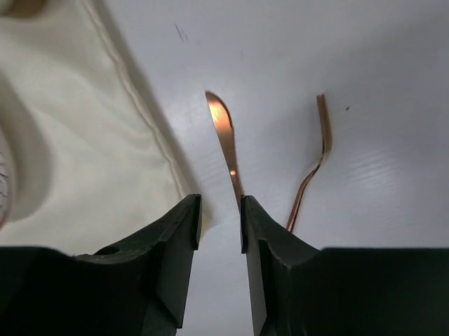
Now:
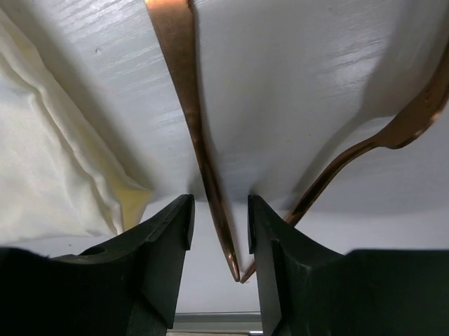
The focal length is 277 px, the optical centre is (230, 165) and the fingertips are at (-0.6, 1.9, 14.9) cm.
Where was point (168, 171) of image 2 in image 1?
[220, 208]
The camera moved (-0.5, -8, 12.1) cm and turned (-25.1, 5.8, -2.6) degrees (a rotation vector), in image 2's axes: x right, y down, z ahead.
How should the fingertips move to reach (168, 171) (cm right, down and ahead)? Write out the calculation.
Match in image 1: (220, 208)
Lens distortion: small
Corrected for the turn = (220, 208) rotated by (25.1, -5.8, 2.6) degrees = (191, 83)
Shift in y = 83 − 171 = -88 px
Pixels from centre = 83 − 165 = -82 px
Depth = (focal length × move down − pixels from centre × move ahead) ÷ shift = (277 × (-8) − (-82) × 12.1) ÷ (-88) = (-2216 − (-992.2)) ÷ (-88) = -1223.8 ÷ (-88) = 13.9 cm
Right of the camera = (x − centre x) × depth ÷ focal length = (168 − 230) × 13.9 ÷ 277 = -3.1 cm
Down from the camera = (y − centre y) × depth ÷ focal length = (171 − 165) × 13.9 ÷ 277 = 0.3 cm
Offset = (right, down, depth) − fingertips = (-3.1, 0.3, 13.9) − (-0.6, 1.9, 14.9) = (-2.5, -1.6, -1.0) cm
Between the fingers? maybe
